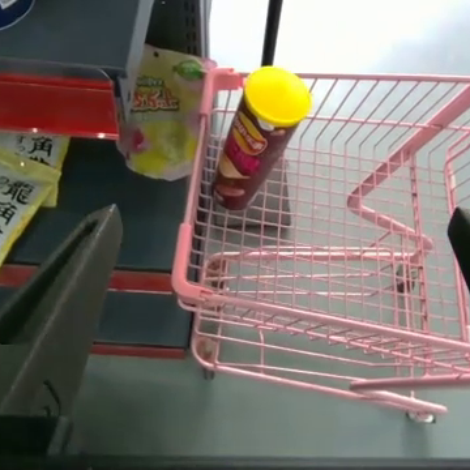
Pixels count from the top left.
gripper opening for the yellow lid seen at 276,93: 3 inches
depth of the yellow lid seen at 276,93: 17 inches
